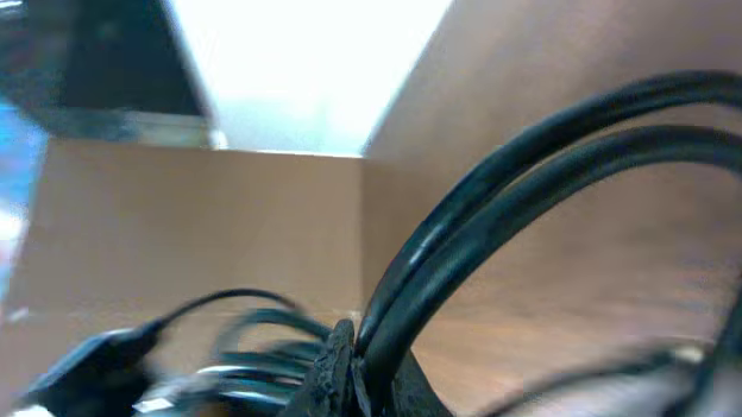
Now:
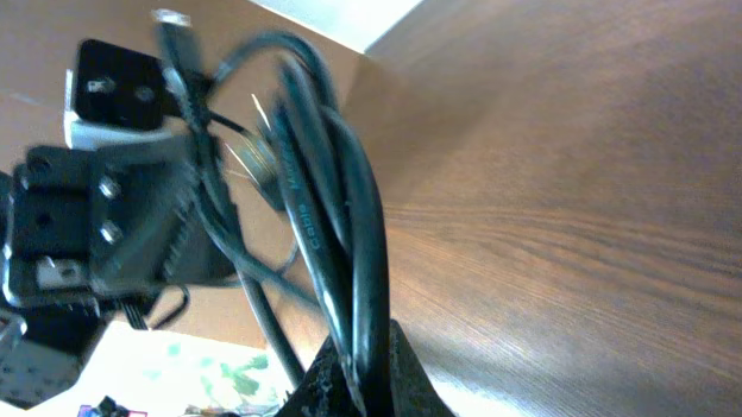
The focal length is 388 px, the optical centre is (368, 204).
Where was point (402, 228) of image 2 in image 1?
[466, 317]
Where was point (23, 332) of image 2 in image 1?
out of view
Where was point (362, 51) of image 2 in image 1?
[358, 155]
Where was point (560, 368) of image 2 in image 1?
out of view
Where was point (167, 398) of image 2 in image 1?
out of view
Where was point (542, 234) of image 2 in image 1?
[636, 276]
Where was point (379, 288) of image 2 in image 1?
on the gripper
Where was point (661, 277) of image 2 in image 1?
out of view
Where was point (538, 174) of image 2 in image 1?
[593, 209]
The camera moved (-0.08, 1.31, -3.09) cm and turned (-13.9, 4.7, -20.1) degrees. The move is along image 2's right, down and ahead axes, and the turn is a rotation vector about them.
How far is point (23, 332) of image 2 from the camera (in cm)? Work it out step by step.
Same point in image 1: out of view, so can't triangulate
Estimated depth: about 23.6 cm
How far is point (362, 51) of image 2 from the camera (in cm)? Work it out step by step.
Same point in image 1: (358, 155)
Lens distortion: small
Without the rotation = (358, 155) rotated by (13.9, -4.7, 20.1) degrees = (361, 50)
Shift in x = 361 - 362 = -1 px, too small to triangulate
Estimated depth: about 101.5 cm
